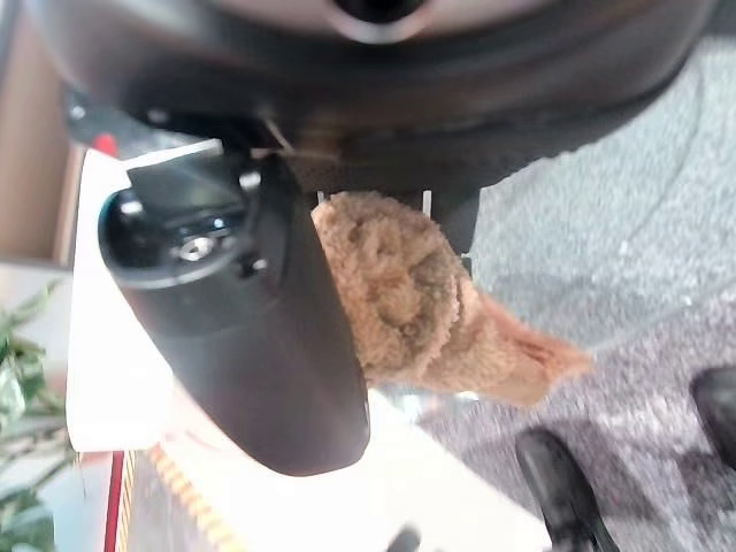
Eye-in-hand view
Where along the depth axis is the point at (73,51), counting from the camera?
4 cm.
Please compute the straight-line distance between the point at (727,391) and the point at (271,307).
58 cm.
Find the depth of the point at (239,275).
6 cm.
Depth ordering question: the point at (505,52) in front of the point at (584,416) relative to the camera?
Yep.
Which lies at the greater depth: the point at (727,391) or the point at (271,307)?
The point at (727,391).
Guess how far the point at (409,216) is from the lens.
9 cm.
